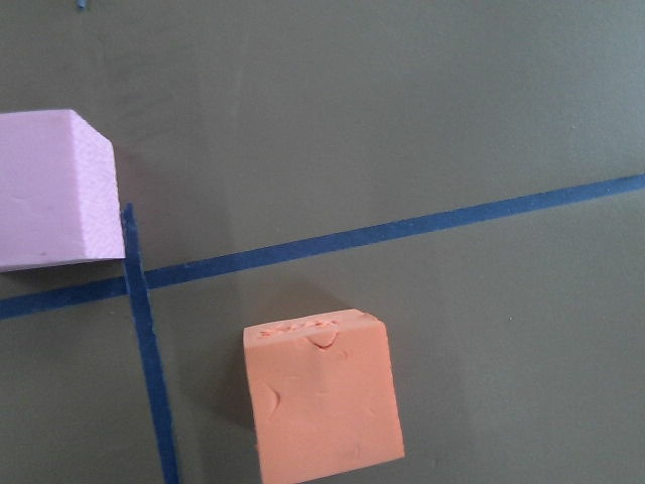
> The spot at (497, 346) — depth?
27.7 centimeters.
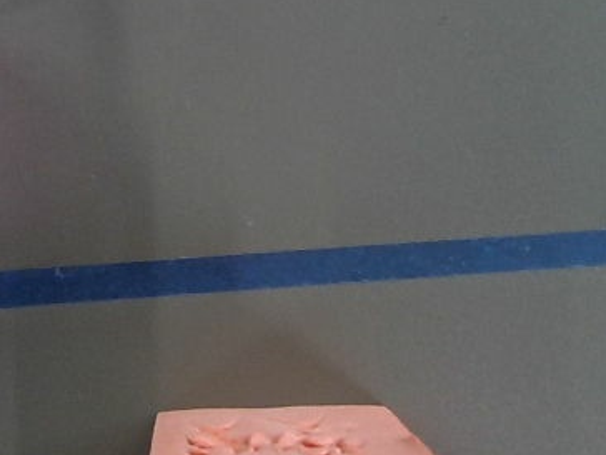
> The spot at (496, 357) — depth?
21.9 centimeters.
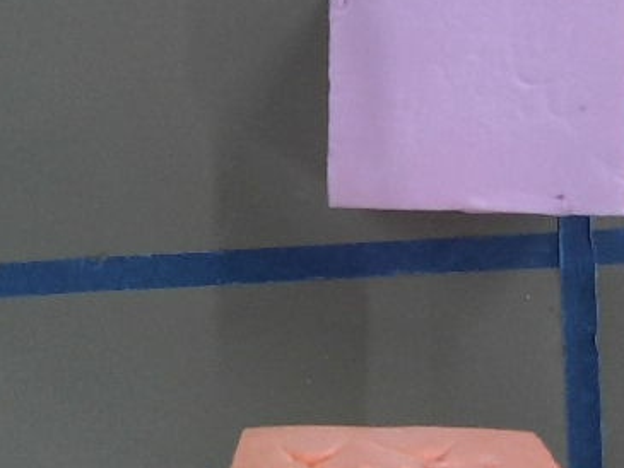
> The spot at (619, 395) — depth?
21.9 centimeters.
